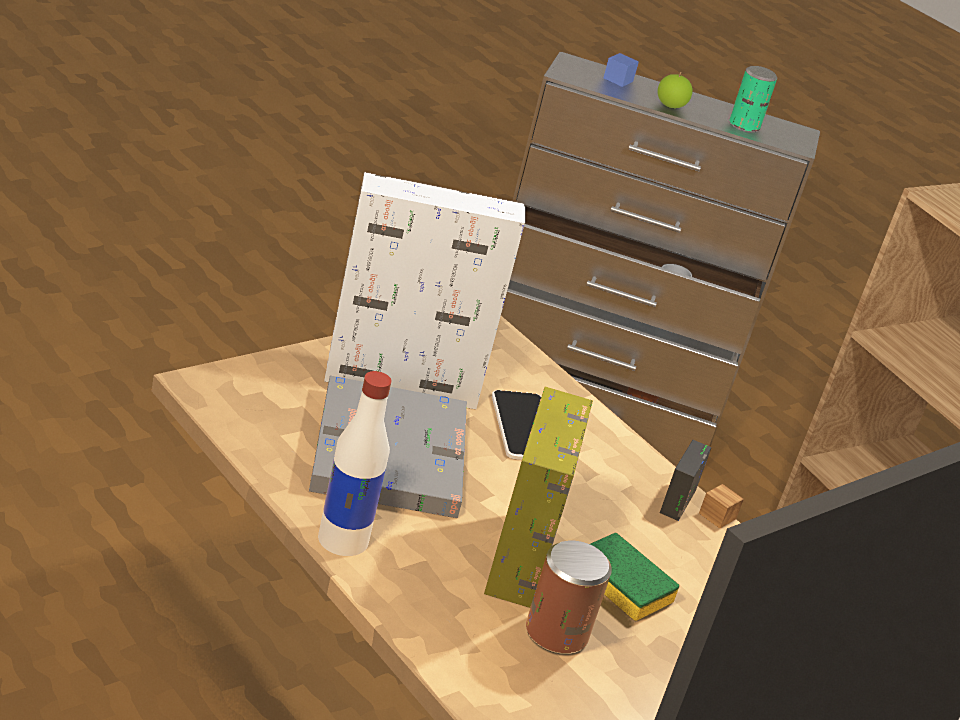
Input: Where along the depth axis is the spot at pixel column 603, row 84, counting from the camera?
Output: Somewhere near 3.36 m.
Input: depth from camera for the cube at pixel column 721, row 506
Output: About 2.06 m.
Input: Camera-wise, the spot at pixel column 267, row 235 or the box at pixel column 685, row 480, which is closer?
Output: The box at pixel column 685, row 480 is closer.
